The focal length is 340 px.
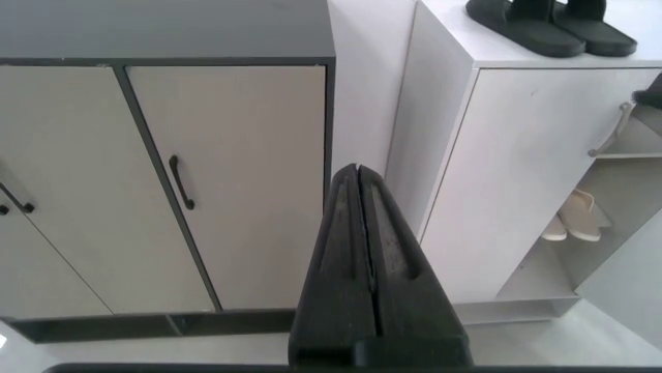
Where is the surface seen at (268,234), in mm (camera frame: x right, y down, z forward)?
(-107, 75, 591)

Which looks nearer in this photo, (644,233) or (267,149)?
(267,149)

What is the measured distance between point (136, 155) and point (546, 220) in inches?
26.89

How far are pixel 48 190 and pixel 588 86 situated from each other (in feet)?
2.50

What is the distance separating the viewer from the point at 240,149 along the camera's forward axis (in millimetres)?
469

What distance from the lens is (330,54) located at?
0.40m

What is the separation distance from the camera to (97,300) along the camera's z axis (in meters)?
0.69

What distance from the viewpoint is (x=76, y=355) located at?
79.5 centimetres

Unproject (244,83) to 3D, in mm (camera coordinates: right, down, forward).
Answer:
(-103, -130, 408)

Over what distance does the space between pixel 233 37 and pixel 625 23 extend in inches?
23.27

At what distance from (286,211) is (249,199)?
6.3 centimetres

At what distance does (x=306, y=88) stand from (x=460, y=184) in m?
0.29

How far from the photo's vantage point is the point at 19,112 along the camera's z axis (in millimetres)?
411

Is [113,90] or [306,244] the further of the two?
[306,244]

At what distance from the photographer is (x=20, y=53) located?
1.250ft

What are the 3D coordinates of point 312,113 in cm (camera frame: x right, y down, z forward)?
(-2.2, -10.2, 44.1)

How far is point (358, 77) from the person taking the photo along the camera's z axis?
2.266 ft

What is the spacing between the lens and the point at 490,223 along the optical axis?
1.991 feet

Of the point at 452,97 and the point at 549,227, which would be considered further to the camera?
the point at 549,227

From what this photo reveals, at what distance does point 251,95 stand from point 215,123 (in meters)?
0.06

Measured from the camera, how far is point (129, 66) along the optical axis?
0.39 metres
